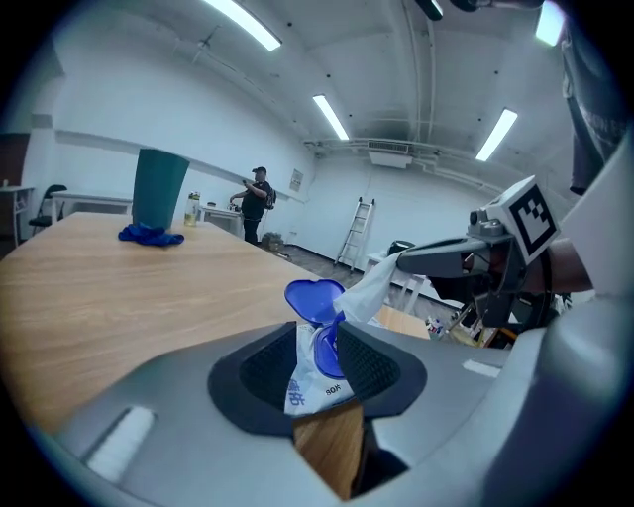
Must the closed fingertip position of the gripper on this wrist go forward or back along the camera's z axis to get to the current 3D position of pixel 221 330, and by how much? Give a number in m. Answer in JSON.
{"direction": "forward", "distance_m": 0.048}

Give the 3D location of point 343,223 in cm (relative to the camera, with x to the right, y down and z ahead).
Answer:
(74.2, -67.5, 385.9)

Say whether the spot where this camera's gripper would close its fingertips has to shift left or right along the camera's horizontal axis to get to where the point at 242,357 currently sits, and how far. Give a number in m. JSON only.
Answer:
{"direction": "left", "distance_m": 0.042}

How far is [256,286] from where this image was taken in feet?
0.980

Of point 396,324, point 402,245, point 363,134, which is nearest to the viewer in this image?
point 396,324

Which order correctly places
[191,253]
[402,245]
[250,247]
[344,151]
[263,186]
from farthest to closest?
[344,151] > [263,186] > [402,245] > [250,247] > [191,253]

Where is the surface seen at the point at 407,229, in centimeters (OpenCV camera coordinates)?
(211.2, -44.9, 308.2)

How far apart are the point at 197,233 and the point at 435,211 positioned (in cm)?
396.6

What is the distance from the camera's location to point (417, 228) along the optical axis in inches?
117.05

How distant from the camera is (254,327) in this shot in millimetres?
185

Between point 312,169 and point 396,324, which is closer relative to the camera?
point 396,324

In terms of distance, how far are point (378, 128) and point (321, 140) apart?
139.5 cm

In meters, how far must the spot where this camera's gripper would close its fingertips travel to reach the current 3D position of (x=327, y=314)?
0.104

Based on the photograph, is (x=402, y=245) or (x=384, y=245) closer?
(x=402, y=245)

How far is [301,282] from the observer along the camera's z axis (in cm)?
23.1

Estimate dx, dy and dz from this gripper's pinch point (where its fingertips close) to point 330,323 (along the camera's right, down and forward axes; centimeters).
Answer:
(1.3, 4.8, 8.1)

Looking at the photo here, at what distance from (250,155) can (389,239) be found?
3.540 meters

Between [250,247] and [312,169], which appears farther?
[312,169]

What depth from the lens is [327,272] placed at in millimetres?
2995

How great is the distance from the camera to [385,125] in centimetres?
248.5

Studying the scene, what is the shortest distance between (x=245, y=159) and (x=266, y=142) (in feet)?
2.241

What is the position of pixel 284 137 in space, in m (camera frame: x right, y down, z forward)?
(-0.722, -2.679, 3.057)

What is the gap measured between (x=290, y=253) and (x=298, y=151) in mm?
2744

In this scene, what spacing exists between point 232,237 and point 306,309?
23.70 inches

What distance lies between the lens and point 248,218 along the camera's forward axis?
8.070 ft

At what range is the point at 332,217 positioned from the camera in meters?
4.022

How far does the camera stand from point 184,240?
411 millimetres
